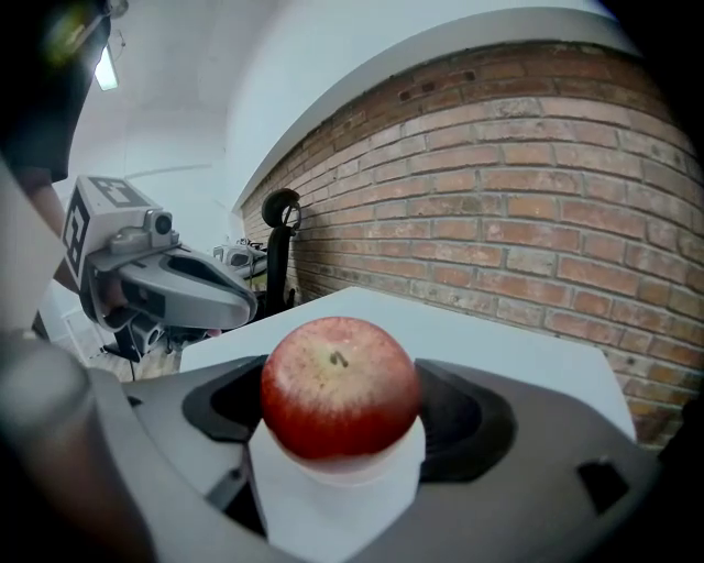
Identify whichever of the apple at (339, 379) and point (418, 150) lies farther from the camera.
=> point (418, 150)
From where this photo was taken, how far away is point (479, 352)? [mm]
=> 260
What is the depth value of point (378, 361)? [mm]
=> 69
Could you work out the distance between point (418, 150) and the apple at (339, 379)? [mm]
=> 522
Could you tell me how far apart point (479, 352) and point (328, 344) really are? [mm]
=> 338
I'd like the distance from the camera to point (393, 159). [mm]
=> 416
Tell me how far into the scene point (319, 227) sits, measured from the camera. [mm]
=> 740
